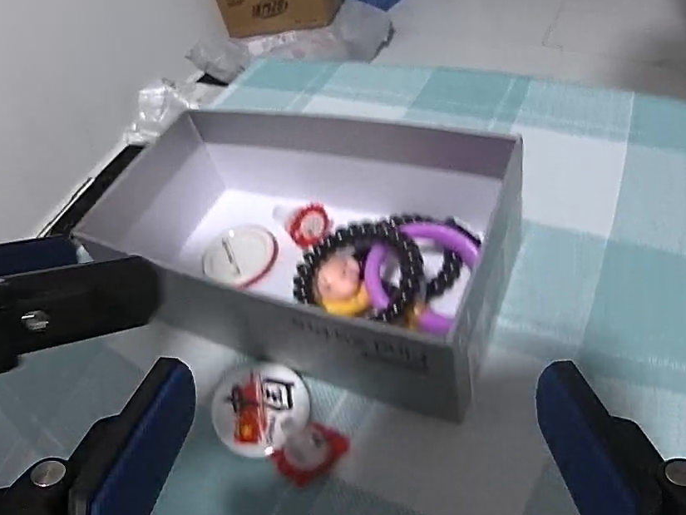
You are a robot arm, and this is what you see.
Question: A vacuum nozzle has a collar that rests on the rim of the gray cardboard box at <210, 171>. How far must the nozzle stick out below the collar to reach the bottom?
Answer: about 5.9 centimeters

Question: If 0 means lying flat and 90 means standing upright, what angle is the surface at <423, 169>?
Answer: about 85 deg

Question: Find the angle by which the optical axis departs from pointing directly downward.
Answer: about 42 deg

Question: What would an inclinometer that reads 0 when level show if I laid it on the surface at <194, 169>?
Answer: about 90 deg

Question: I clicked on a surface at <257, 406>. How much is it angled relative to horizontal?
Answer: about 6 deg

